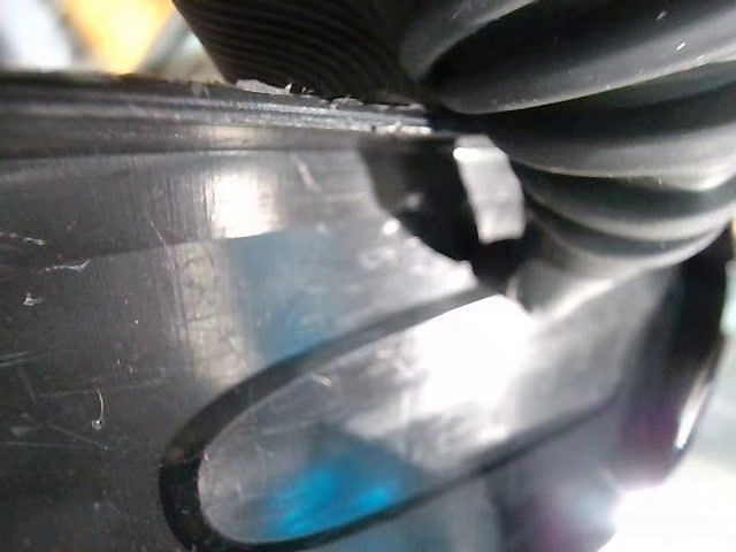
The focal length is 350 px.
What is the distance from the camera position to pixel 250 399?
0.267 feet

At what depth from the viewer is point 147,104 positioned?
0.047 meters

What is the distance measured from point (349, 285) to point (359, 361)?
2.3 centimetres

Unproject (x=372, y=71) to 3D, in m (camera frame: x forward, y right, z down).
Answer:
(0.076, -0.002, -0.047)

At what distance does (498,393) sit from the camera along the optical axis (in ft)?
0.437

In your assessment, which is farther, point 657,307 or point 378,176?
point 657,307

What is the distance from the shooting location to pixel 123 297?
0.060 m

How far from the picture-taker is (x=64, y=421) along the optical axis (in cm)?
6.2

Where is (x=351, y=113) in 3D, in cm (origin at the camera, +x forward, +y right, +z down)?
(6.6, -0.5, -3.3)

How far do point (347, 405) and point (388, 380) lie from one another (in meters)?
0.014

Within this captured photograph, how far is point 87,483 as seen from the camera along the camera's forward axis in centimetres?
6.9

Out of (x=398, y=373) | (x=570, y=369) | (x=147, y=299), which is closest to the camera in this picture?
(x=147, y=299)

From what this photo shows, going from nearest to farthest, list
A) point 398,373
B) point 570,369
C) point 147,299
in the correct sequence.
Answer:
1. point 147,299
2. point 398,373
3. point 570,369

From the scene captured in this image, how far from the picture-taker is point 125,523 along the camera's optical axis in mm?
75

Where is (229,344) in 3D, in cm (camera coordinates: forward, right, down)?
(7.1, -3.1, 1.2)

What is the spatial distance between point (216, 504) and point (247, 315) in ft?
0.161

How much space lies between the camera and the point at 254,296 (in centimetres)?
7.0

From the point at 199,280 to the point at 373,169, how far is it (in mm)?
43

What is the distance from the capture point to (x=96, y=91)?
44 mm

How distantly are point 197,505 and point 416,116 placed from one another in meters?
0.101

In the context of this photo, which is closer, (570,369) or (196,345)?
(196,345)

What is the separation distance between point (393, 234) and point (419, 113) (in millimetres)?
27

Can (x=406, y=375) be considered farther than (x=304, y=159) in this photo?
Yes
